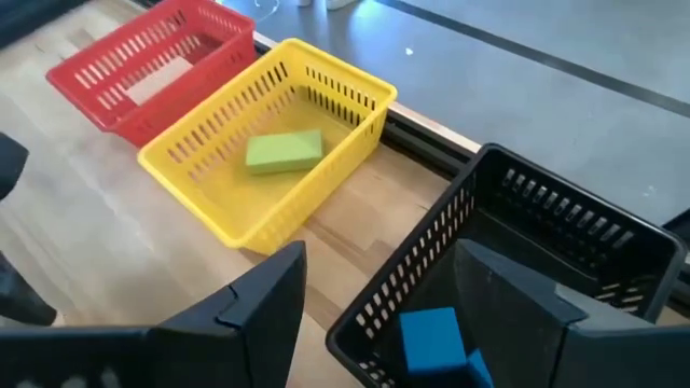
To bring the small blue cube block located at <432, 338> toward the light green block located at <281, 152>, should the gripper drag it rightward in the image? No.
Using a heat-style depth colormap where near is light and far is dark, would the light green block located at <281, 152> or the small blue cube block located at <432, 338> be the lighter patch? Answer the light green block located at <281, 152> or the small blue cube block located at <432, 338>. The small blue cube block.
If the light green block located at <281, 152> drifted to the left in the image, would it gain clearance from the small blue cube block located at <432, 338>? Yes.
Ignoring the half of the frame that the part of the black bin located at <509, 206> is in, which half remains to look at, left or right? Left.
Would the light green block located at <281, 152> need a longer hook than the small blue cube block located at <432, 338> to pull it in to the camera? Yes.
